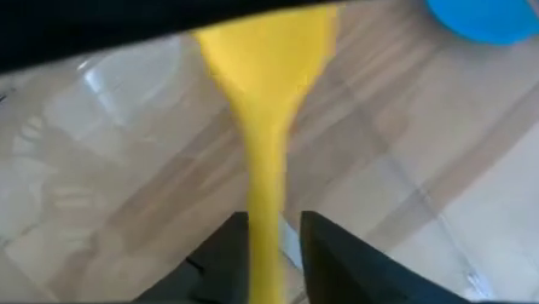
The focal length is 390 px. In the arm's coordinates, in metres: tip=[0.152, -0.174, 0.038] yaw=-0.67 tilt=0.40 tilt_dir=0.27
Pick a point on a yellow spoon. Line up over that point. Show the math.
Yellow spoon: pixel (267, 50)
Where the gripper would land: (236, 204)
Gap right in the picture ≈ 0.004 m
Gap up in the picture ≈ 0.055 m
Picture right, in the arm's axes = (cos(yaw), sin(yaw)) = (cos(-0.67), sin(-0.67)) = (0.784, -0.621)
Picture up, in the arm's axes = (-sin(yaw), cos(yaw)) = (0.621, 0.784)
Move = gap right * picture right + gap up * picture up = 0.004 * (0.784, -0.621) + 0.055 * (0.621, 0.784) = (0.037, 0.041) m
Target = tip + move = (0.152, -0.174) + (0.037, 0.041) = (0.189, -0.133) m
Length of the move = sqrt(0.037^2 + 0.041^2) = 0.055 m
Lined up to begin with (within 0.02 m)? 0.055 >= 0.02, so no
